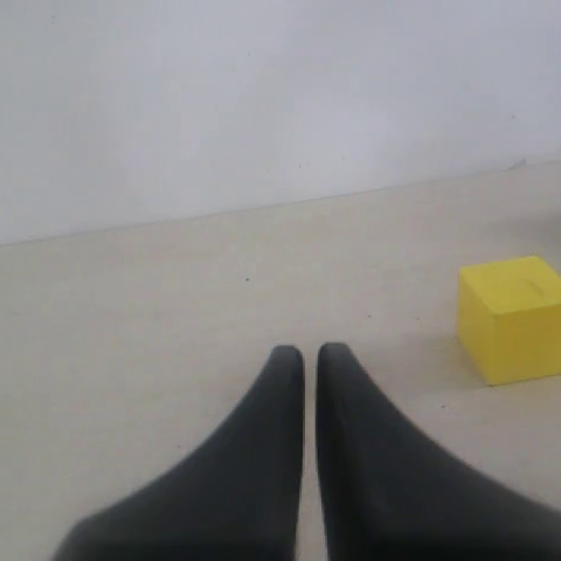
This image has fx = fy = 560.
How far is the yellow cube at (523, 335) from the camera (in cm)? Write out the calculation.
Actual size ≈ 8.4 cm
Opposite edges: (511, 259), (530, 378)
Apparent size = √((530 - 511)² + (378 - 259)²) = 121 px
Distance from the camera = focal length · actual size / apparent size = 560 · 8.4 / 121 = 38.9 cm
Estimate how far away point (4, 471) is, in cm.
36.4
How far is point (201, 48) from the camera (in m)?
0.59
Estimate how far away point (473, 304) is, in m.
0.39
